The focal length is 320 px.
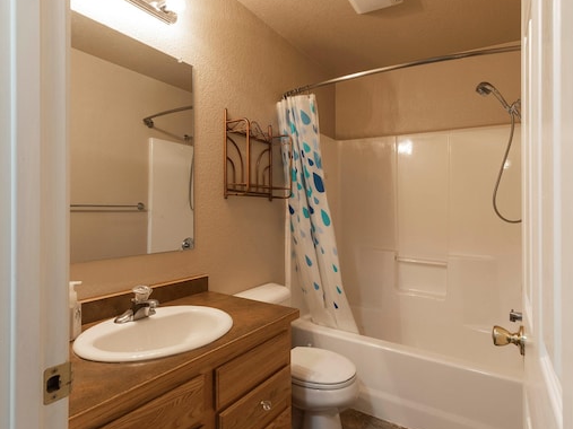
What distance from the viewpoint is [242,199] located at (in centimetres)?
187

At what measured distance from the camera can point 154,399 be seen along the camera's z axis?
814 millimetres

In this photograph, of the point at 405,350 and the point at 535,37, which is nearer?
the point at 535,37

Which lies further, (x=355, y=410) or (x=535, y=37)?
(x=355, y=410)

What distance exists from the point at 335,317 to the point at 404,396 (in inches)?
21.9

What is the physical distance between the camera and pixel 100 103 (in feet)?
3.99

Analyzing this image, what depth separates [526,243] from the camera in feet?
2.64

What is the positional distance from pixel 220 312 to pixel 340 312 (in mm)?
1006

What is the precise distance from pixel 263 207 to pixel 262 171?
0.76 feet

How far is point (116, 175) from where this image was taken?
50.1 inches

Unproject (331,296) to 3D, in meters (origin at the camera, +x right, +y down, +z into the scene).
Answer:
(0.29, 0.52, 2.02)

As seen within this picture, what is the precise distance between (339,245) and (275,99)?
1405mm

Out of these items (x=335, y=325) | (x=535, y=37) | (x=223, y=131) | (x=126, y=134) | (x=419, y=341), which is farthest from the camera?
(x=419, y=341)

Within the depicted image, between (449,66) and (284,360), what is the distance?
2.44 meters

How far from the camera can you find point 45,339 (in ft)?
1.48

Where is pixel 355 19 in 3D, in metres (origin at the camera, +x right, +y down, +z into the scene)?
(0.44, -1.24, 1.96)

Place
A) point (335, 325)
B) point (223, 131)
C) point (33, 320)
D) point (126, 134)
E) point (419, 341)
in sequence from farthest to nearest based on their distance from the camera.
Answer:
point (419, 341)
point (335, 325)
point (223, 131)
point (126, 134)
point (33, 320)

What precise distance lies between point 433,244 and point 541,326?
204cm

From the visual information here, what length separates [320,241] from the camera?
2.02m

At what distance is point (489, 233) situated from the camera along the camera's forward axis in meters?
2.22

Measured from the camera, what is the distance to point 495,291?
220 cm

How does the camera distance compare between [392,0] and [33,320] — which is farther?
[392,0]

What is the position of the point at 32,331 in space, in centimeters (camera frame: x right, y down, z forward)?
(-33, 15, 43)
